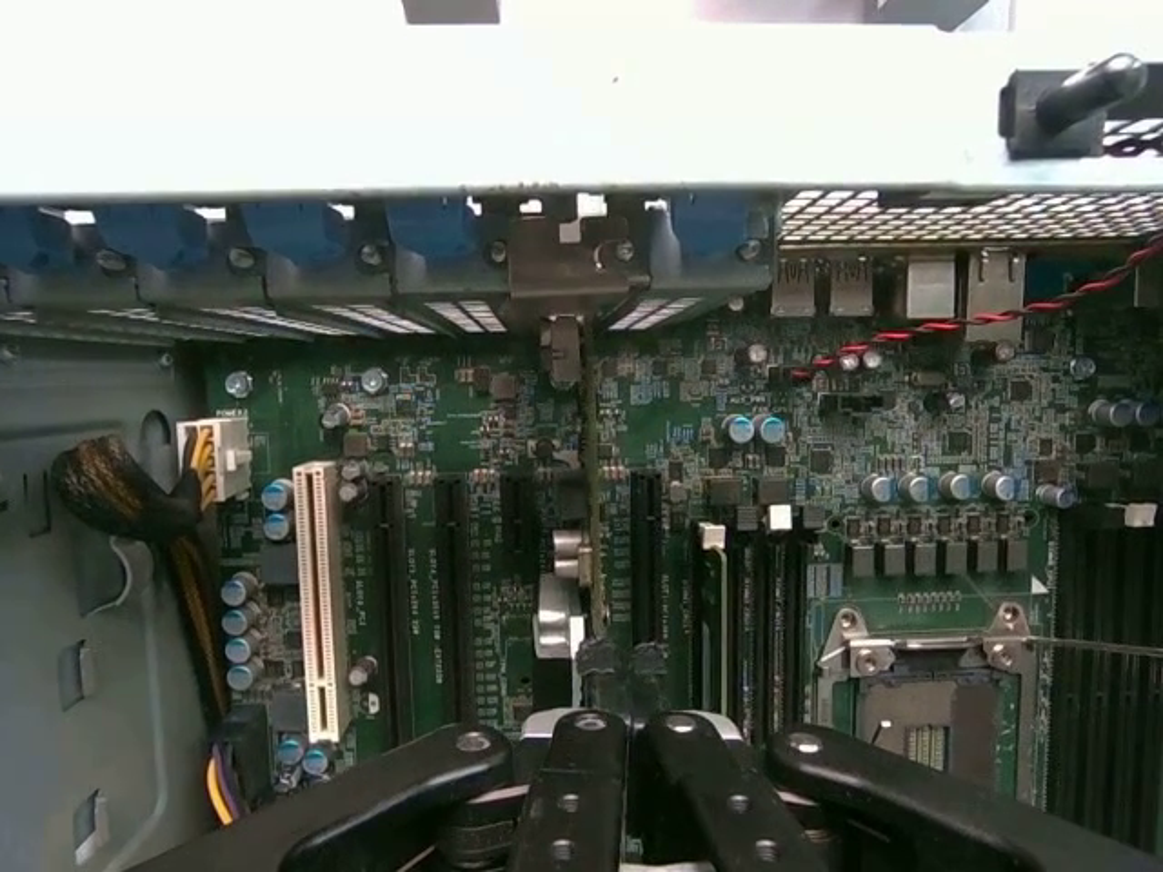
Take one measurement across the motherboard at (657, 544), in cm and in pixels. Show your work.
Physical size ≈ 27.6 cm
Endpoints: (223, 537), (1060, 551)
Size in the image = √((1060 − 223)² + (551 − 537)²) = 837 px
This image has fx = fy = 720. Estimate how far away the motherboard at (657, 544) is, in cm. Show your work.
Distance from the camera = focal length × physical size ÷ size in the image = 720 × 27.6 ÷ 837 = 23.7 cm
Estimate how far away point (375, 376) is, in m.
0.222
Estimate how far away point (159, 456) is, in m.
0.207
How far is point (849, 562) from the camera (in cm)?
23.3
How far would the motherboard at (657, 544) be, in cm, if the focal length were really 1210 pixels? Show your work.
Distance from the camera = focal length × physical size ÷ size in the image = 1210 × 27.6 ÷ 837 = 39.9 cm
